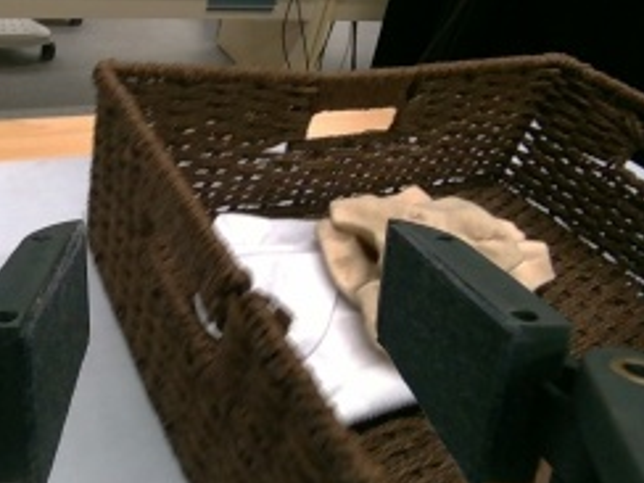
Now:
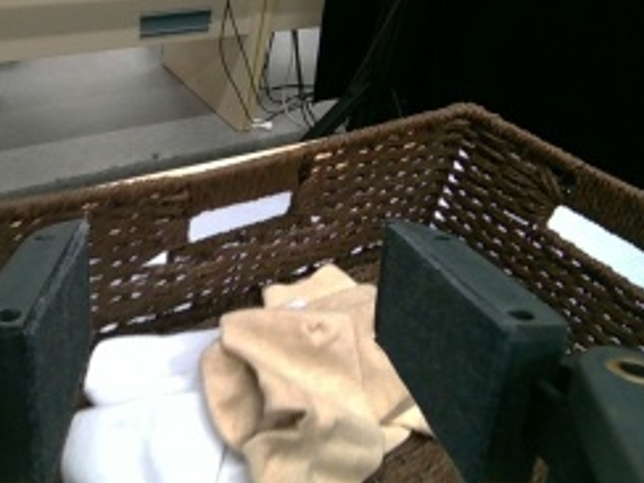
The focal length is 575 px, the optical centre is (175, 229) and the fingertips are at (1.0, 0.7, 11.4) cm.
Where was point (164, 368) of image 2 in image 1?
[278, 238]
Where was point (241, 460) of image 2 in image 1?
[352, 306]
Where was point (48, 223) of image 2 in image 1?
[202, 93]
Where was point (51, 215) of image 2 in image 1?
[208, 84]
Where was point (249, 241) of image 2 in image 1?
[355, 148]
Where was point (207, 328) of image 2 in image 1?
[308, 220]
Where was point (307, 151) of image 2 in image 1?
[418, 71]
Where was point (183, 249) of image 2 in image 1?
[300, 143]
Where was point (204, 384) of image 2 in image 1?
[321, 245]
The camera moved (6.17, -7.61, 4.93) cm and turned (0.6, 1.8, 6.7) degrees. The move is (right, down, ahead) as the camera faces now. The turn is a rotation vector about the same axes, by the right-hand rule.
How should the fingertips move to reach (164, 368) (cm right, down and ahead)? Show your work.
Same point in image 1: (278, 238)
Lens distortion: small
With the camera's turn undone = (278, 238) rotated by (-0.6, -1.8, -6.7) degrees = (260, 233)
Disparity in y = 233 − 368 = -135 px
Pixels from centre = 233 − 229 = 4 px
Depth = (focal length × move down − pixels from centre × move ahead) ÷ disparity = (575 × (-7.61) − 4 × 4.93) ÷ (-135) = (-4375.75 − 19.72) ÷ (-135) = -4395.47 ÷ (-135) = 32.6 cm
Right of the camera = (x − centre x) × depth ÷ focal length = (164 − 175) × 32.6 ÷ 575 = -0.6 cm
Down from the camera = (y − centre y) × depth ÷ focal length = (368 − 229) × 32.6 ÷ 575 = 7.9 cm
From the fingertips = (right, down, depth) − fingertips = (-0.6, 7.9, 32.6) − (1.0, 0.7, 11.4) = (-1.6, 7.2, 21.2) cm
Between the fingers? no
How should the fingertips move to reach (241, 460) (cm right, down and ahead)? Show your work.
Same point in image 1: (352, 306)
Lens distortion: small
With the camera's turn undone = (352, 306) rotated by (-0.6, -1.8, -6.7) degrees = (341, 291)
Disparity in y = 291 − 460 = -169 px
Pixels from centre = 291 − 229 = 62 px
Depth = (focal length × move down − pixels from centre × move ahead) ÷ disparity = (575 × (-7.61) − 62 × 4.93) ÷ (-169) = (-4375.75 − 305.66) ÷ (-169) = -4681.41 ÷ (-169) = 27.7 cm
Right of the camera = (x − centre x) × depth ÷ focal length = (241 − 175) × 27.7 ÷ 575 = 3.2 cm
Down from the camera = (y − centre y) × depth ÷ focal length = (460 − 229) × 27.7 ÷ 575 = 11.1 cm
From the fingertips = (right, down, depth) − fingertips = (3.2, 11.1, 27.7) − (1.0, 0.7, 11.4) = (2.2, 10.4, 16.3) cm
Between the fingers? no
